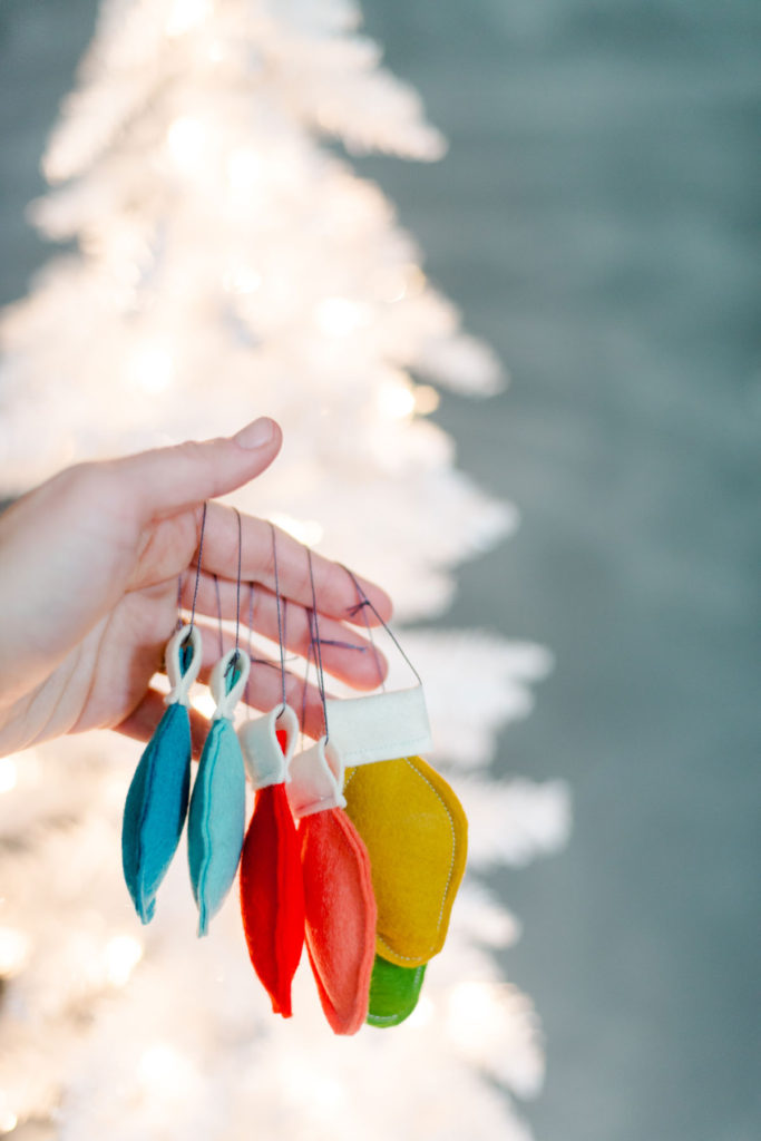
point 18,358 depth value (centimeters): 35.4
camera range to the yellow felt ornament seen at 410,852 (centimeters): 25.0
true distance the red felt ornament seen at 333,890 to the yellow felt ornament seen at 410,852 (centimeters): 2.5
